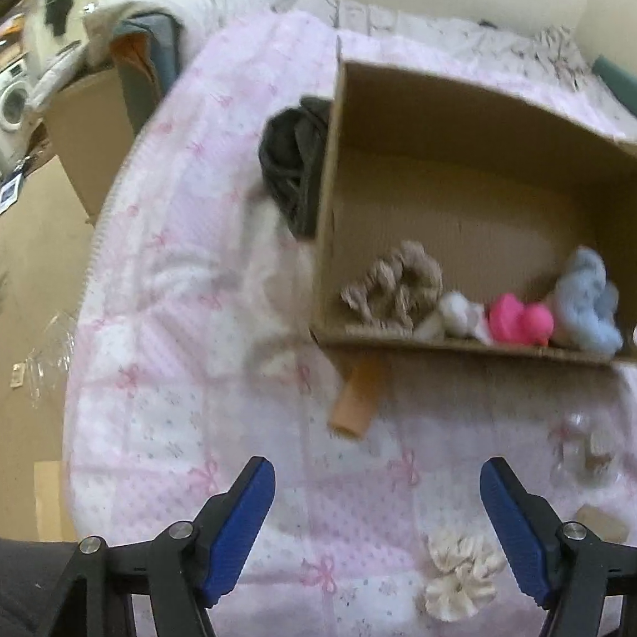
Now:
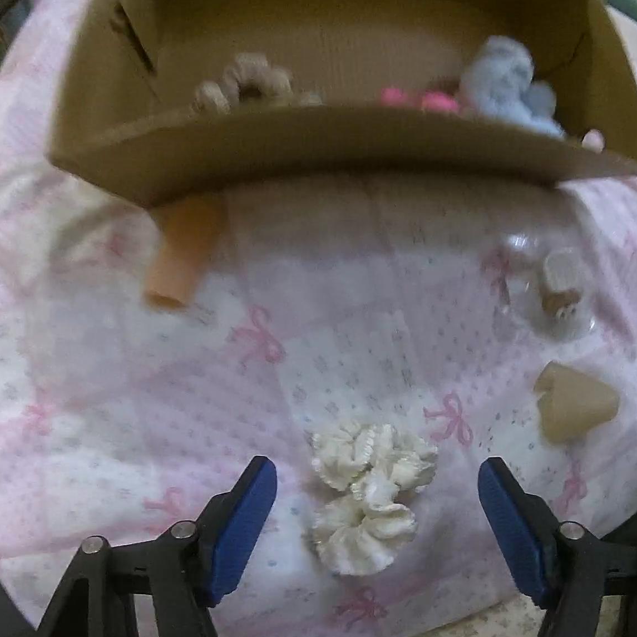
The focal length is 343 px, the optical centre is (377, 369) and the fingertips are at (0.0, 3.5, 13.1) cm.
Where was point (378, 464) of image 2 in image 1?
[475, 557]
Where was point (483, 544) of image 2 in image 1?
[522, 621]
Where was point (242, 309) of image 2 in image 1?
[397, 448]
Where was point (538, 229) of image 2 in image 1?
[591, 408]
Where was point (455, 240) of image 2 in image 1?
[534, 416]
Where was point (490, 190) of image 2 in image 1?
[563, 376]
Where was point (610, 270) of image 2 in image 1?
out of view
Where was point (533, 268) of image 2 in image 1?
[582, 438]
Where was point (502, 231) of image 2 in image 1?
[566, 410]
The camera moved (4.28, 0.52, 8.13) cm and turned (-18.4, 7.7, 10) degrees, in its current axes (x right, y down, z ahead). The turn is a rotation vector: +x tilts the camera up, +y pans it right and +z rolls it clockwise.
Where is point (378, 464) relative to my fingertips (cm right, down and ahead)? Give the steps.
Same point in image 1: (475, 557)
Lens distortion: too large to triangulate
Depth by eye ≈ 11.7 cm
Right of the camera = (x − centre x) × depth ÷ focal length = (378 − 377) × 11.7 ÷ 343 = 0.0 cm
Down from the camera = (y − centre y) × depth ÷ focal length = (464 − 369) × 11.7 ÷ 343 = 3.2 cm
Offset = (right, down, depth) − fingertips = (0.0, 3.2, 11.7) − (0.0, 3.5, 13.1) = (0.0, -0.3, -1.4) cm
Between the fingers? yes
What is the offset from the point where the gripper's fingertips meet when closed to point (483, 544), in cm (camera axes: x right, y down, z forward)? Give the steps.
Same point in image 1: (522, 621)
Lens distortion: too large to triangulate
Depth by eye ≈ 13.9 cm
Right of the camera ≈ 4.9 cm
Down from the camera ≈ 8.1 cm
Offset = (right, down, depth) − fingertips = (4.9, 8.1, 13.9) − (0.0, 3.5, 13.1) = (4.9, 4.6, 0.8) cm
Between the fingers? no
